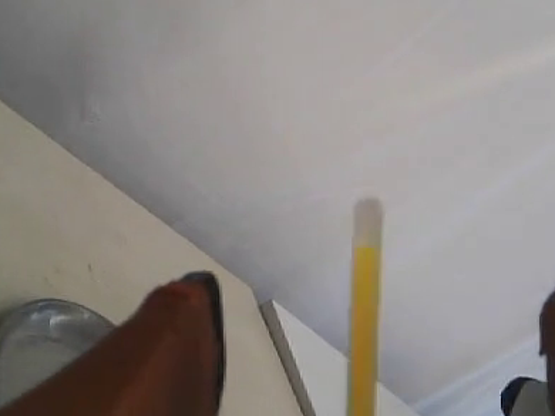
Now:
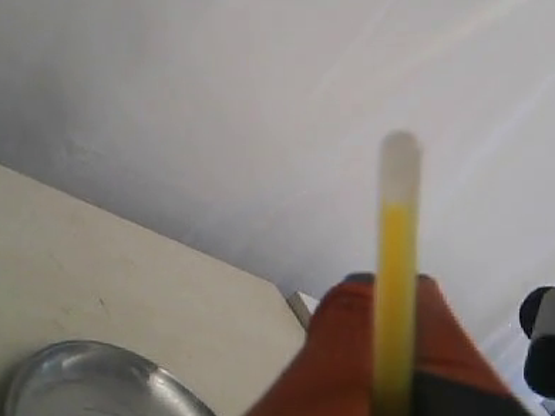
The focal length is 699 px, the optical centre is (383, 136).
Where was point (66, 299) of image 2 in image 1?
[59, 258]
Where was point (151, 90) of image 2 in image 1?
[176, 72]
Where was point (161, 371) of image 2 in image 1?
hidden
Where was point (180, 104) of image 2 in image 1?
[199, 91]
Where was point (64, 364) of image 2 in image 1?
[51, 321]
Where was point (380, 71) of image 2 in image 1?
[398, 100]
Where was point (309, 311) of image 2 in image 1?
[278, 321]
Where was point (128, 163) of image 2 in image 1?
[137, 138]
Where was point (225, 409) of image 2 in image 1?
hidden
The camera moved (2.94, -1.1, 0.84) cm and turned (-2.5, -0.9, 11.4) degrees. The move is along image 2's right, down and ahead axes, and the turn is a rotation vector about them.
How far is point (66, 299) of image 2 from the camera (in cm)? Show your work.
Match in image 1: (59, 258)
Lens distortion: small
Corrected for the turn = (59, 258) rotated by (2.5, 0.9, -11.4) degrees = (102, 286)
Disparity in x = 102 - 66 = 36 px
Pixels from centre = 102 - 383 = -281 px
Depth = (focal length * move right - pixels from centre * move ahead) / disparity = (699 * 2.94 - (-281) * 0.84) / 36 = (2055.06 - (-236.04)) / 36 = 2291.1 / 36 = 63.6 cm
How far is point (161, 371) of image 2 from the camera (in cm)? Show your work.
Match in image 1: hidden, so can't triangulate
Depth by eye ~ 65.0 cm
